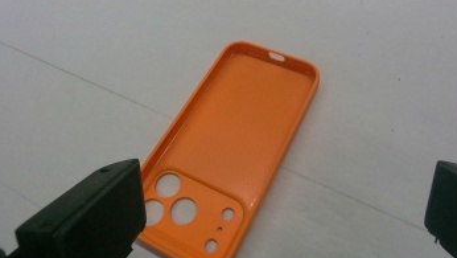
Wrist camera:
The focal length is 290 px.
What is the maximum extent of the orange phone case? Round it. 16 cm
Can you estimate how wide the orange phone case actually is? Round it. 8 cm
Find the distance between the orange phone case and the camera. Round it. 19 cm
